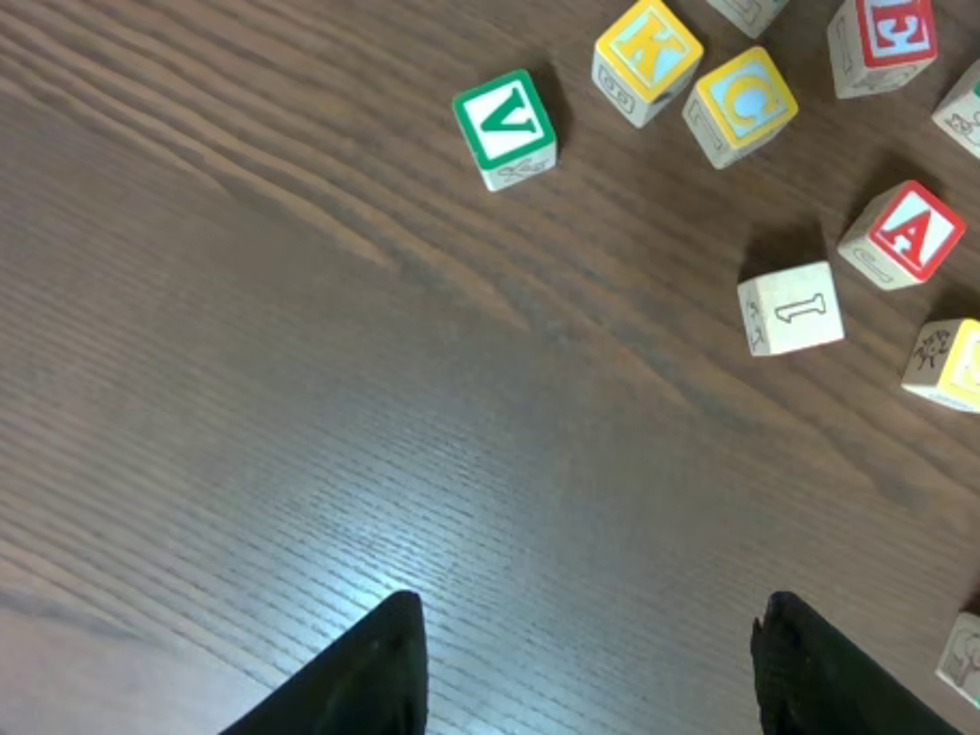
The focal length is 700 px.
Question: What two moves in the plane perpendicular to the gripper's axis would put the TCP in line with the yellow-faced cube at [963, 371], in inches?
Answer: right by 5.7, then down by 1.5

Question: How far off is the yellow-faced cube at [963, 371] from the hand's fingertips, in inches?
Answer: 8.9

